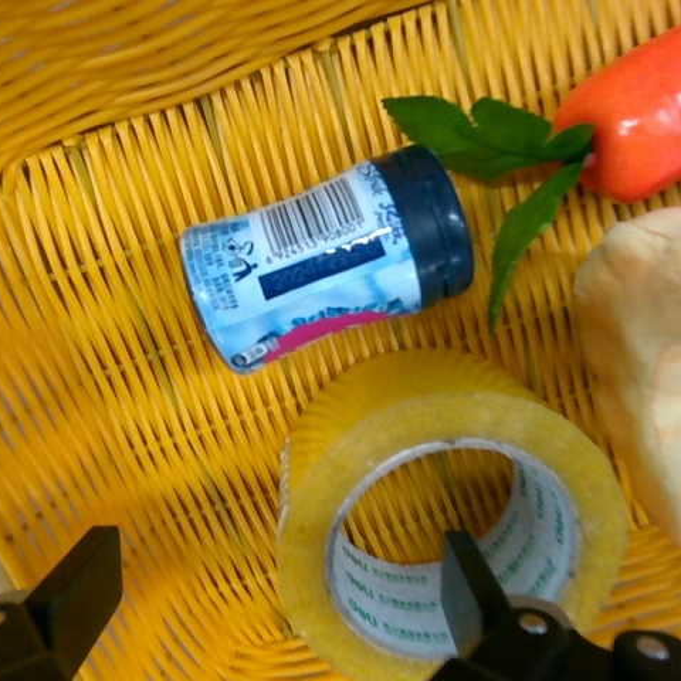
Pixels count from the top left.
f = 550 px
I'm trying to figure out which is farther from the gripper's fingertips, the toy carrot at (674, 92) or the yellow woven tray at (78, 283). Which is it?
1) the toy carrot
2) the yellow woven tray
1) the toy carrot
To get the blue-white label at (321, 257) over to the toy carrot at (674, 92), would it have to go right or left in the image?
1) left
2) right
2) right
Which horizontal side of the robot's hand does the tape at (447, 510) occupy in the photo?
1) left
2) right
2) right
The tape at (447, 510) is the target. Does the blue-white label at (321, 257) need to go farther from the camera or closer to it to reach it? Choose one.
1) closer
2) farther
2) farther
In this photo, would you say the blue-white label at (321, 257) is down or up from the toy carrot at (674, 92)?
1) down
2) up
1) down
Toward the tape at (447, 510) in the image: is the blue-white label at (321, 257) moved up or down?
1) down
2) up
1) down
